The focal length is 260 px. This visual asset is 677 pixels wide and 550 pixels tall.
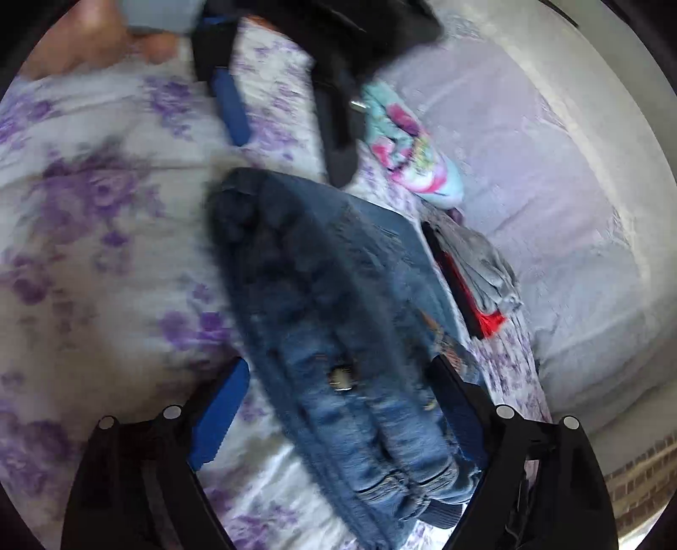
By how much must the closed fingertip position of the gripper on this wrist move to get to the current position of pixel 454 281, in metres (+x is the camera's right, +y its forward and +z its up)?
(0.246, 0.393, 0.053)

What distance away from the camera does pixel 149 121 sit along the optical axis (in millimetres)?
91

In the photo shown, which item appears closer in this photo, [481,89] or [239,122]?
[239,122]

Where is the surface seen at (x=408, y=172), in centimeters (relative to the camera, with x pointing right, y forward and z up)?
(12.8, 43.3, 21.4)

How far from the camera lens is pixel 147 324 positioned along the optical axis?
0.254 feet

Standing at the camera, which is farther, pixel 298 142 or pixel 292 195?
pixel 298 142

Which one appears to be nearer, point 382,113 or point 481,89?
point 382,113

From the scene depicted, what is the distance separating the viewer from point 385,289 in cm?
12.6

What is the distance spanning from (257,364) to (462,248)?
0.52 m

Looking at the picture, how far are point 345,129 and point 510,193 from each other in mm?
832

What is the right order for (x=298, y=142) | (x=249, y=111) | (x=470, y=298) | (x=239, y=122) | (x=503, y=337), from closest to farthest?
(x=239, y=122) < (x=249, y=111) < (x=298, y=142) < (x=470, y=298) < (x=503, y=337)

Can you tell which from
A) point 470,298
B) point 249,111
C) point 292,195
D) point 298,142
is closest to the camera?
point 292,195

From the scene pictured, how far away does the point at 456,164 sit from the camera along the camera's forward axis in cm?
72.6

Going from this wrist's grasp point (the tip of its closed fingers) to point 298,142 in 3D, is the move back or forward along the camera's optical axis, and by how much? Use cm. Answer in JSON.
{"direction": "forward", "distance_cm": 8.9}

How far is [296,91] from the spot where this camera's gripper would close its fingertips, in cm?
36.5

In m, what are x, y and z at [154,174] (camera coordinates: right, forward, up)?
(-0.091, 0.096, 0.057)

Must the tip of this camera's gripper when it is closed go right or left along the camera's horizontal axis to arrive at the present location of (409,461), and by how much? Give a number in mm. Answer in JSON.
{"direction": "right", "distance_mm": 32}

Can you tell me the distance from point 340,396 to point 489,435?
63 mm

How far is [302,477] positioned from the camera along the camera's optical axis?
9.8 centimetres

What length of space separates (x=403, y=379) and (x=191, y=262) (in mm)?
106

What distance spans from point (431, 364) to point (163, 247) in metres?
0.13

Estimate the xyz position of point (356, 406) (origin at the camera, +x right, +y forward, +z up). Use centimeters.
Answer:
(0.8, 10.5, -5.1)

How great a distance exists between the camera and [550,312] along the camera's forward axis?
0.60m

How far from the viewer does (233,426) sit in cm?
8.9

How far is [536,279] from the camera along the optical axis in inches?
24.87

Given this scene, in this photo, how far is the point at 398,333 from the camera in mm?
115

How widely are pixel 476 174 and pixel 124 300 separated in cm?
89.9
